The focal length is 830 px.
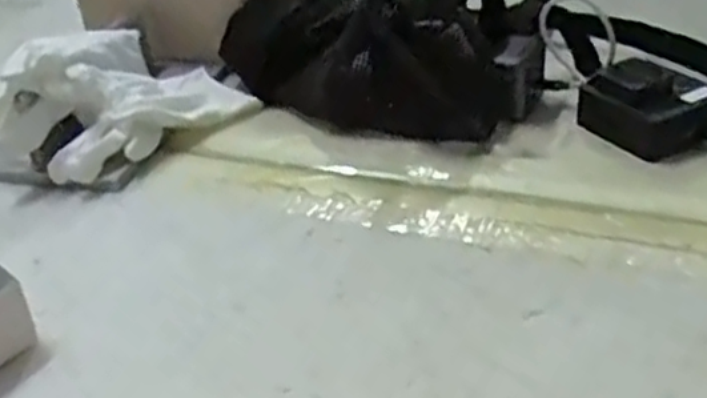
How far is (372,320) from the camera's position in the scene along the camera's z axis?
0.448m

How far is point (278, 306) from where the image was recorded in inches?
18.05

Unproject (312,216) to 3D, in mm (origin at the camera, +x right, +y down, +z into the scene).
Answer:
(-27, 11, 533)

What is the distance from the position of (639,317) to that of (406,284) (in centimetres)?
12.8

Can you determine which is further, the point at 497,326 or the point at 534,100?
the point at 534,100

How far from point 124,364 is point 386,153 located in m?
0.245

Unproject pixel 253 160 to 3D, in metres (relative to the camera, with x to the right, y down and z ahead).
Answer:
(-0.072, -0.028, 0.600)

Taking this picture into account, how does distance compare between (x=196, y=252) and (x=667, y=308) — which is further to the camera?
(x=196, y=252)

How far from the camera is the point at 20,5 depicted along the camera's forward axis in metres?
0.937

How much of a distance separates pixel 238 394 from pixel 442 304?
0.400ft

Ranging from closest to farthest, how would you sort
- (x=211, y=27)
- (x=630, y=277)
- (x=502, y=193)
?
1. (x=630, y=277)
2. (x=502, y=193)
3. (x=211, y=27)

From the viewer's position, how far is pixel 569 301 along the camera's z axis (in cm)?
44.7

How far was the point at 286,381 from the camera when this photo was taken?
0.414 meters

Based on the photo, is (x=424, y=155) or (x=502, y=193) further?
(x=424, y=155)

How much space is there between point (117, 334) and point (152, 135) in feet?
0.660

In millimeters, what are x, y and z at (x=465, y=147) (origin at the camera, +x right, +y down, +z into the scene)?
(80, -37, 591)

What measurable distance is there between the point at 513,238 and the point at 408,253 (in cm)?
6.4

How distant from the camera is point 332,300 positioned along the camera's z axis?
46.1cm

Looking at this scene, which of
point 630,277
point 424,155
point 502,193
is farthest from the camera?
point 424,155

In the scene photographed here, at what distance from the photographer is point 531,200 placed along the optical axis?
1.732 feet

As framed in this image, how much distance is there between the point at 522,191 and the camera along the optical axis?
0.541m

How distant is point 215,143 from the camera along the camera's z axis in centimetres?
61.9

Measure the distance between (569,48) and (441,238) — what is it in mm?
252
